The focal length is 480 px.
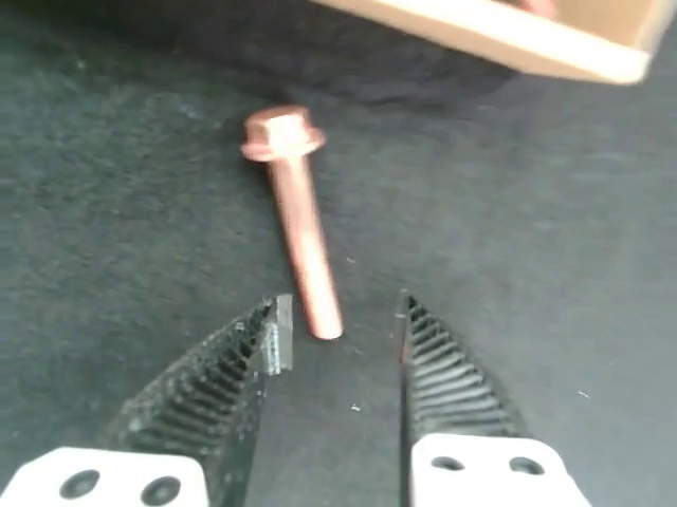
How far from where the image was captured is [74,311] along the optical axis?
13.4 cm

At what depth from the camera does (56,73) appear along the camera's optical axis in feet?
0.373

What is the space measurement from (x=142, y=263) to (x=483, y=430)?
0.315 feet

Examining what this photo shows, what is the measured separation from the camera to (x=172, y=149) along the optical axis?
0.409ft

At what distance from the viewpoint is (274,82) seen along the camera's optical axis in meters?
0.124

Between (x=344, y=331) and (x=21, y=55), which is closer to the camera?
(x=21, y=55)

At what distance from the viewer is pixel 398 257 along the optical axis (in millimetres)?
147

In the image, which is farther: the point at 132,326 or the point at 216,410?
the point at 132,326

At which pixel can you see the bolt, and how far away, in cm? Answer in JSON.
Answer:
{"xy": [297, 227], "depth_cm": 13.5}

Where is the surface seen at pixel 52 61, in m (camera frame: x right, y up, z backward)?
(-0.065, 0.043, -0.113)

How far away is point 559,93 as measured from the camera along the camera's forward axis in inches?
5.45

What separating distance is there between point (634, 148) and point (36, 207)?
6.76 inches

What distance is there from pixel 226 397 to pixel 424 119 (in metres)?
0.089

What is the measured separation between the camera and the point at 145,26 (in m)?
0.115

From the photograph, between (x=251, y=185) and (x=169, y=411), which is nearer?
(x=169, y=411)

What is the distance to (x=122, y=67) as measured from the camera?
0.116 meters

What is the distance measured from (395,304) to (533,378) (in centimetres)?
6.2

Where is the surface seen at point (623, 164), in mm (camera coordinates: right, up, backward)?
(91, 25, -150)
